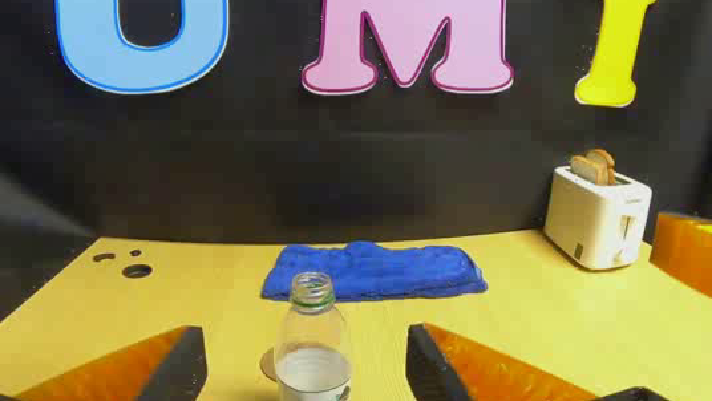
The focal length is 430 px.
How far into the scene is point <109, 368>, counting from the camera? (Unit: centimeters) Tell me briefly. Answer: Roughly 12 centimetres from the viewpoint.
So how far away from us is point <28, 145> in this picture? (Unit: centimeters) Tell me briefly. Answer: Estimated at 59 centimetres.
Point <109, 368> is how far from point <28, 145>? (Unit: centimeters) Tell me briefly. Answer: Estimated: 71 centimetres.
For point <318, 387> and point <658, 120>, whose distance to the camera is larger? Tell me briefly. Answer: I'd go with point <658, 120>.
